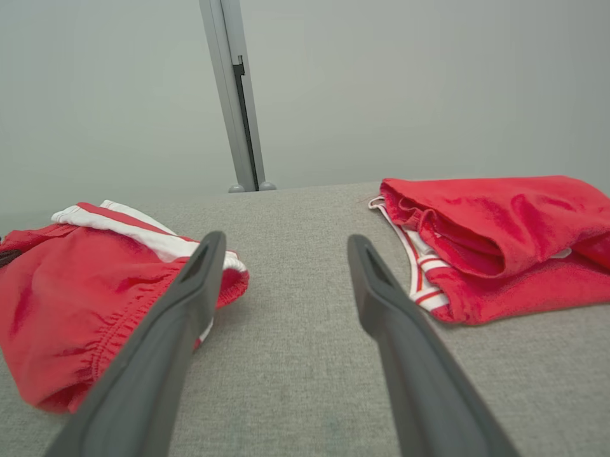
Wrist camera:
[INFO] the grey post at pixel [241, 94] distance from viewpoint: 58.9 cm
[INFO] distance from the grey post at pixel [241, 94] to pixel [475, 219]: 50.0 cm
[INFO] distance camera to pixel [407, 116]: 59.9 cm
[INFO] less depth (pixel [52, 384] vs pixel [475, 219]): pixel [52, 384]
